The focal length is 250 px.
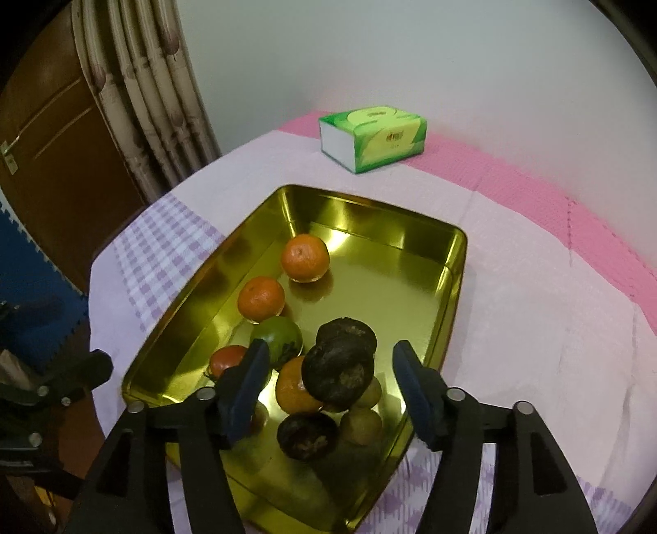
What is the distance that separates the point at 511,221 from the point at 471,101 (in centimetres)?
23.4

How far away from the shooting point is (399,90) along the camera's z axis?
14.45 inches

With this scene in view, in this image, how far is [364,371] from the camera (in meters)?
0.12

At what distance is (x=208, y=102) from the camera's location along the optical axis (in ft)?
2.54

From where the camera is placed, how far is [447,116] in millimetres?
347

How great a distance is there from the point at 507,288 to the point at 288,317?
0.20 meters

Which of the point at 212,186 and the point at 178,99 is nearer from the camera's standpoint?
the point at 212,186

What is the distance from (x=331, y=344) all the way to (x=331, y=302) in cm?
8.0

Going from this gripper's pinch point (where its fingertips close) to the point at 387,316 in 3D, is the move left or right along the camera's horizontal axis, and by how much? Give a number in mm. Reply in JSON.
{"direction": "right", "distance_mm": 44}

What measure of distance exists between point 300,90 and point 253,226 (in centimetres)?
51.6

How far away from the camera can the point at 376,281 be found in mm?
212

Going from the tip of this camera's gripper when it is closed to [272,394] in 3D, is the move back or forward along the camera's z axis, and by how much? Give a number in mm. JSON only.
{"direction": "forward", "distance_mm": 35}

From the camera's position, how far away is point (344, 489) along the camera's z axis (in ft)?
0.40

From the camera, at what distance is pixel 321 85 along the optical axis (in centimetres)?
46.1

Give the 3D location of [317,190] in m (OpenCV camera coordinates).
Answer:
(-0.011, -0.080, 0.221)

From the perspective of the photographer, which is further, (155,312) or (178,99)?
(178,99)

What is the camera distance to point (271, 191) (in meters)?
0.31

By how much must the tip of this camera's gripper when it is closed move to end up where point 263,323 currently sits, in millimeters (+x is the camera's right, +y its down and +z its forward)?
(-46, -6, 37)

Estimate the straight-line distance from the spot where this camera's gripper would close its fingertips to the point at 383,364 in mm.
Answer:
60

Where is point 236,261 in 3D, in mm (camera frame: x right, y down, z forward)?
(-81, -15, 210)

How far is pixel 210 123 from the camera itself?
883mm

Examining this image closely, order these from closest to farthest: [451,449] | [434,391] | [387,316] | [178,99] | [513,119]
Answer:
[451,449]
[434,391]
[387,316]
[513,119]
[178,99]

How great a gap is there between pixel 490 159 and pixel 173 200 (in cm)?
52.8

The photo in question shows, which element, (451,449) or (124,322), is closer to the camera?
(451,449)

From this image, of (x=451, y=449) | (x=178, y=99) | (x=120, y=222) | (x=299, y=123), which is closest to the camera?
(x=451, y=449)

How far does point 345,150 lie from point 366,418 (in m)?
0.31

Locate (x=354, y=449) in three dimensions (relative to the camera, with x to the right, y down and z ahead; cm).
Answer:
(1.6, 11.1, 13.7)
